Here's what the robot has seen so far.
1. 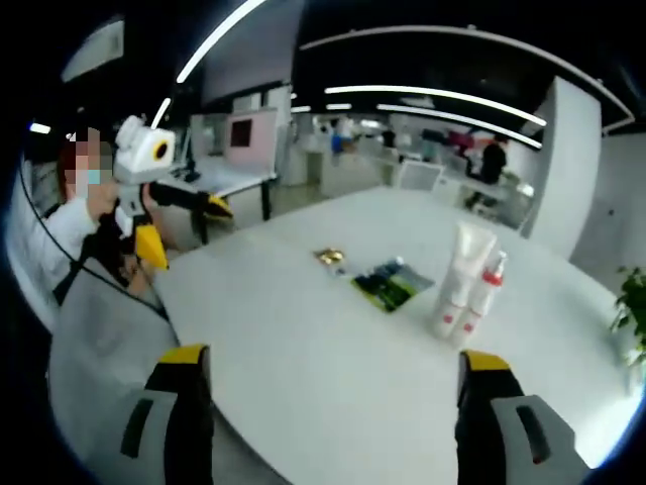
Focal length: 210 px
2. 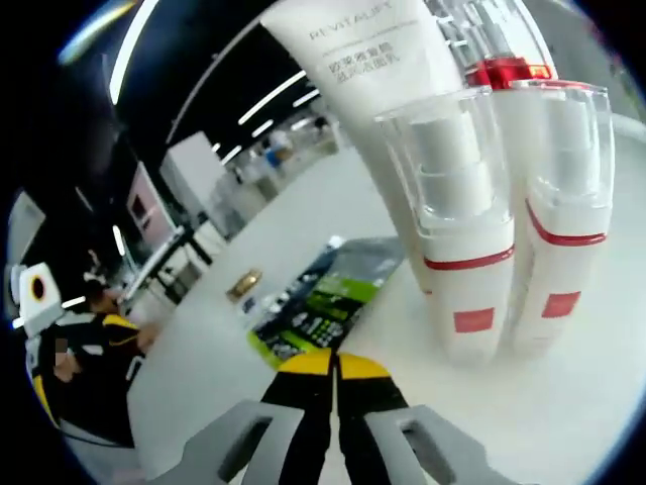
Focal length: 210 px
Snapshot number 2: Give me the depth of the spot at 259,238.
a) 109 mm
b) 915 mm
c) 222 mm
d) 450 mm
d)
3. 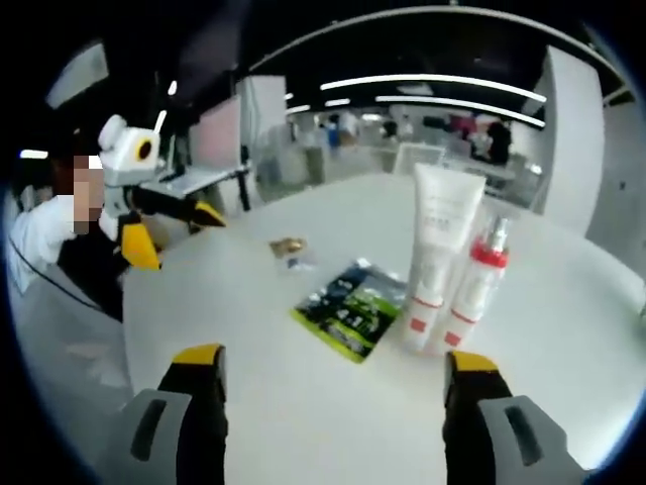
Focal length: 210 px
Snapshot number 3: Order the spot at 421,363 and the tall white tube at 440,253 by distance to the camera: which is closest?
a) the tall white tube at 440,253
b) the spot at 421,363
a)
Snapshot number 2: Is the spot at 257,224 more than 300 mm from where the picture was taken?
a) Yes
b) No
a)
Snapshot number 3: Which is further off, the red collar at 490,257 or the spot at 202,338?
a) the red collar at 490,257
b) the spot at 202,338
b)
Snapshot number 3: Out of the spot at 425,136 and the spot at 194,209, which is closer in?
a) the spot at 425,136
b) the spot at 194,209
b)
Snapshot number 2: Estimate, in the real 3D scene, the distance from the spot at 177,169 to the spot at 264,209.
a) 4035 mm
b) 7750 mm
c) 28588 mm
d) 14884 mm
a)
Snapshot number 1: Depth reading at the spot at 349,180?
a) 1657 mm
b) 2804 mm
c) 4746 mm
b)
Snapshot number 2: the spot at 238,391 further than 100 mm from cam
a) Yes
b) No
a)
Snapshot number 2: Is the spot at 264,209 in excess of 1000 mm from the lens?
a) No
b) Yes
a)
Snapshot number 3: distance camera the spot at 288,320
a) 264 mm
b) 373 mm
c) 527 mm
a)
